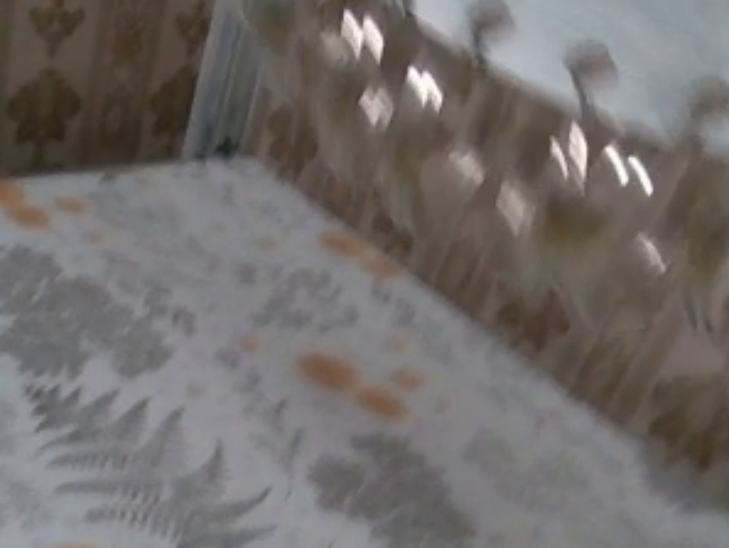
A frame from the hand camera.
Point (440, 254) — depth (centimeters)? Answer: Measured from the camera, point (440, 254) is 77.5 centimeters away.
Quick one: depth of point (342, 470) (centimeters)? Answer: From where the picture was taken, point (342, 470) is about 52.8 centimeters away.
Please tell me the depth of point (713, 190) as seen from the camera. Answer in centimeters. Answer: Measured from the camera, point (713, 190) is 9.5 centimeters away.
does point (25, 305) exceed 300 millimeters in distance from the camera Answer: Yes.
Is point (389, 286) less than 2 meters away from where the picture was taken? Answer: Yes.
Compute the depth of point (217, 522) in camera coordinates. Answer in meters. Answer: From the viewpoint of this photo, point (217, 522) is 0.463 meters away.
